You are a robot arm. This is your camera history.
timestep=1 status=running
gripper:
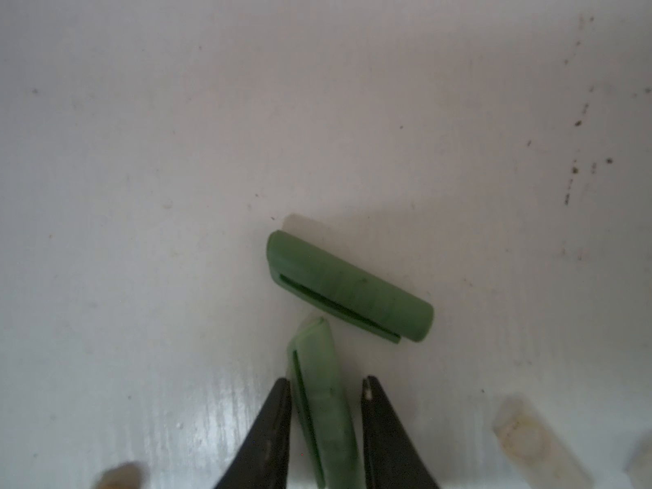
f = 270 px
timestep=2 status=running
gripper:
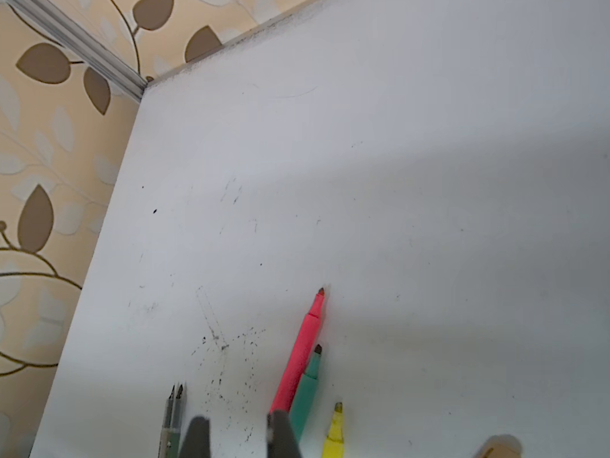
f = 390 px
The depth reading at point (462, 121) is 36.4 cm.
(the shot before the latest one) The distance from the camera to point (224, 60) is 9.9 cm.
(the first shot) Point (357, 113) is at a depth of 9.8 cm.
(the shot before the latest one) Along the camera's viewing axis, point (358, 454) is 9.7 cm out.
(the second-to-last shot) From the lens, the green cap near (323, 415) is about 9.0 cm away.
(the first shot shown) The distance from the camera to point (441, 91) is 9.8 cm.
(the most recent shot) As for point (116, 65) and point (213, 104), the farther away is point (116, 65).
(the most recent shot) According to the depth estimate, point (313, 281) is 37.9 cm from the camera.
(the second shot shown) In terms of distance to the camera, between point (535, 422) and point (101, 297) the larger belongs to point (101, 297).
